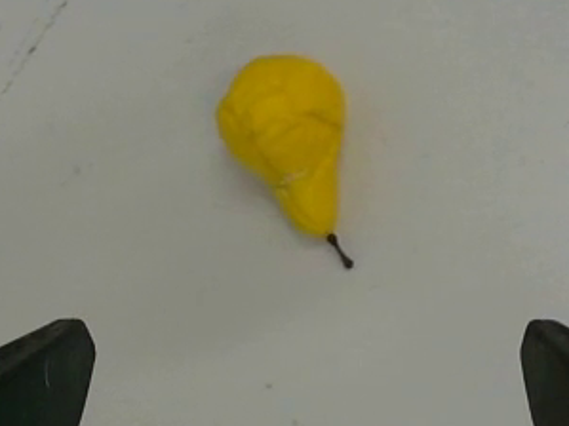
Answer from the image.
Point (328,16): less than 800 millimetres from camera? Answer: yes
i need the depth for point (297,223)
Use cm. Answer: 38.4 centimetres
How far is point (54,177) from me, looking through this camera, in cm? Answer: 46.8 centimetres
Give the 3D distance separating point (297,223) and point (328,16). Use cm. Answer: 12.3 centimetres
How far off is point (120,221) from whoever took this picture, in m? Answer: 0.445 metres
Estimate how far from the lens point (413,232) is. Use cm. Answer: 38.2 centimetres
